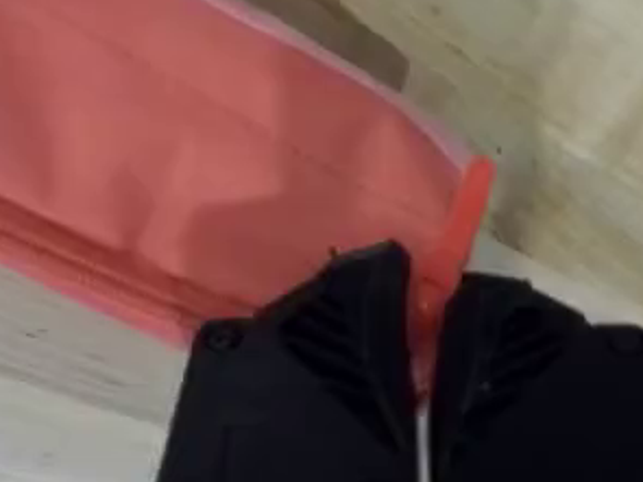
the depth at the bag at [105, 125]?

21.0 cm

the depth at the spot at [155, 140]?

21.2 cm

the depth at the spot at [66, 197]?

20.7 cm

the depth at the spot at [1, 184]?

20.4 cm

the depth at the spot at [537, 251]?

32.7 cm

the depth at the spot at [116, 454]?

34.6 cm

